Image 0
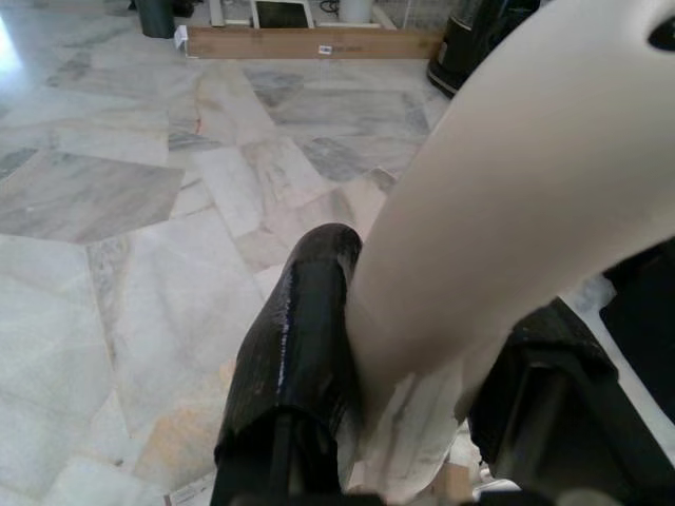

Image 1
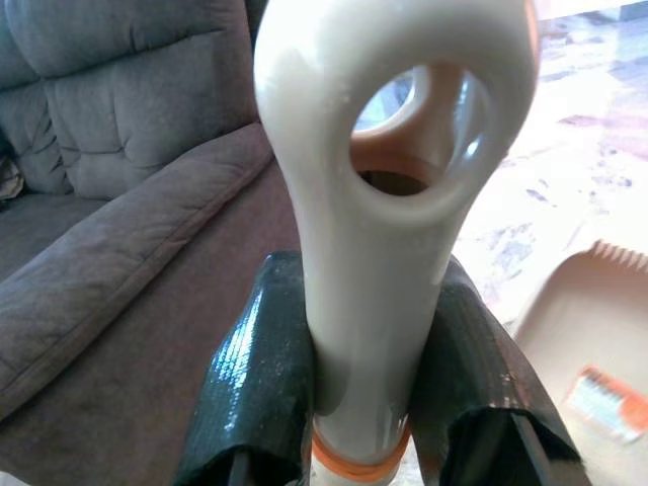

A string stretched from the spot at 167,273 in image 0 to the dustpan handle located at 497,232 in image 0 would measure 96.7 centimeters.
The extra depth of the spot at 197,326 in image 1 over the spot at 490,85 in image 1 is 64.9 centimeters.
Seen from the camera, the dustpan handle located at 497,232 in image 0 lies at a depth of 6.5 centimeters.
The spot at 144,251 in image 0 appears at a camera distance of 97.2 centimeters.
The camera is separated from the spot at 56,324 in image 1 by 51.3 centimeters.
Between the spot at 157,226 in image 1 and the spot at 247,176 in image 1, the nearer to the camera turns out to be the spot at 157,226 in image 1.
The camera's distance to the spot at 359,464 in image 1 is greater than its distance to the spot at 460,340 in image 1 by 2.3 centimeters.
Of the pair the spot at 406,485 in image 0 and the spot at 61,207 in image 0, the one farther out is the spot at 61,207 in image 0.
